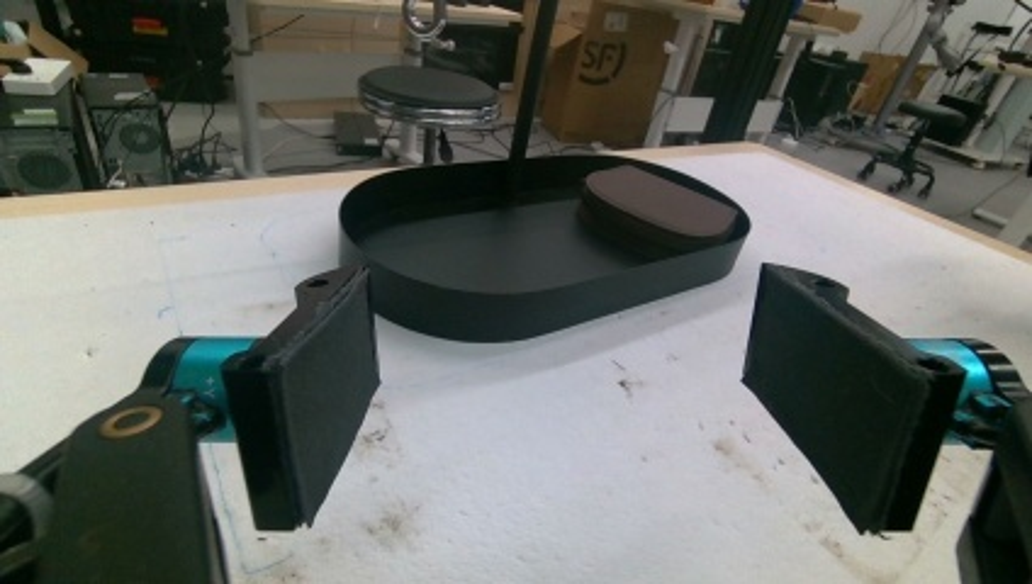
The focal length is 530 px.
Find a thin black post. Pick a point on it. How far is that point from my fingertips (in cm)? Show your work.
Where the fingertips would meet: pixel (561, 327), depth ≈ 11.4 cm
Thin black post: pixel (743, 88), depth ≈ 133.4 cm
Forward = object depth - fingertip depth = 133.4 - 11.4 = 122.0 cm
Right of the fingertips ≈ 56.7 cm
Down from the fingertips ≈ -52.4 cm
Total distance = √(forward² + right² + down²) = √(122.0² + 56.7² + (-52.4)²) = 144.4 cm
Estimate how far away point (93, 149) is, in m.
1.281
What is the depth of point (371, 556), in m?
0.167
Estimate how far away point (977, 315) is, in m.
0.381
